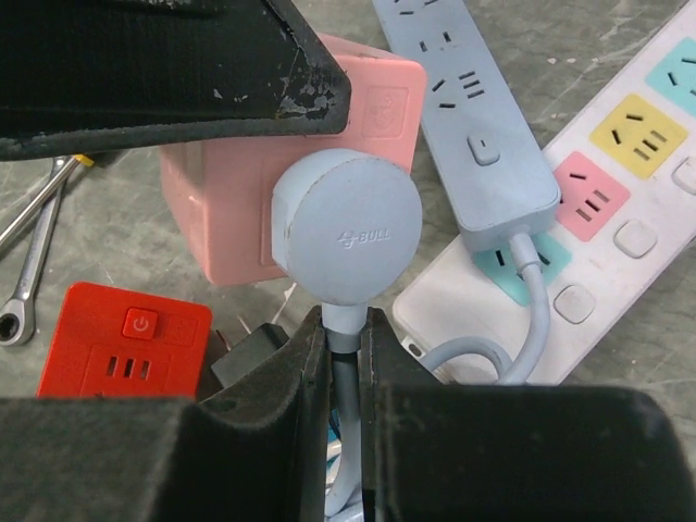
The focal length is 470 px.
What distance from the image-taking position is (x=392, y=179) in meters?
0.101

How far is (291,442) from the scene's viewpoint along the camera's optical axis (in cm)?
6.0

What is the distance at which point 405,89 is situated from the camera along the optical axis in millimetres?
121

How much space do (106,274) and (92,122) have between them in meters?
0.225

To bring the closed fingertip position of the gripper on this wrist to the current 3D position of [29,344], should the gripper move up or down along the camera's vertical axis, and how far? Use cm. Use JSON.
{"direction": "down", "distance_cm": 3.1}

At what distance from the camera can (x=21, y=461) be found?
3.2cm

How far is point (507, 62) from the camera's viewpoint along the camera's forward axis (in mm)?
271

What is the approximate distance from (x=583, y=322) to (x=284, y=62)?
174 mm

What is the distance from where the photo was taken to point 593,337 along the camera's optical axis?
7.97 inches

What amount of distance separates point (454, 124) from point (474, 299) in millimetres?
81

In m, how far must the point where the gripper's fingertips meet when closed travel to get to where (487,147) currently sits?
0.105

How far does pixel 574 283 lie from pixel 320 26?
0.716 feet

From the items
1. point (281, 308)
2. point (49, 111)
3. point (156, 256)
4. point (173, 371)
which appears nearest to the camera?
point (49, 111)

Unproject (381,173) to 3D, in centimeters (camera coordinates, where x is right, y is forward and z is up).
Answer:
(0.7, 10.0, 1.9)

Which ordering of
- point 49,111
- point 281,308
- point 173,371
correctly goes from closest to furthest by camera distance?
point 49,111 → point 173,371 → point 281,308

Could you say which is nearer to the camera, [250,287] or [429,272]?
[429,272]

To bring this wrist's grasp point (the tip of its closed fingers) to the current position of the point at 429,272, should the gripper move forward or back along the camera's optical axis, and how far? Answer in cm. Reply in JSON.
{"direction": "forward", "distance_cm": 7.3}

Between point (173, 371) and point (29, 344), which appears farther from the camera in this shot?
point (29, 344)

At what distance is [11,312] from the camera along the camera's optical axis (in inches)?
11.05

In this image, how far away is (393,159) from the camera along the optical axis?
0.129 m

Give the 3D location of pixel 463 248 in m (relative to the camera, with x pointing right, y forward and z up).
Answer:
(0.055, 0.222, 0.006)

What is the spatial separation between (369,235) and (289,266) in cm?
1.9

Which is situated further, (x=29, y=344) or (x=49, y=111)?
(x=29, y=344)

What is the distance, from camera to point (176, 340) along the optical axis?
210 millimetres

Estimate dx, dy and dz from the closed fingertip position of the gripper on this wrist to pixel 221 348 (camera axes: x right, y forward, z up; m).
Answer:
(-0.070, 0.111, -0.030)

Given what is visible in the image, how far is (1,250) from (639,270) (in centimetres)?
35.8

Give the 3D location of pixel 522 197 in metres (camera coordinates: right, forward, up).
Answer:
(0.073, 0.193, 0.026)
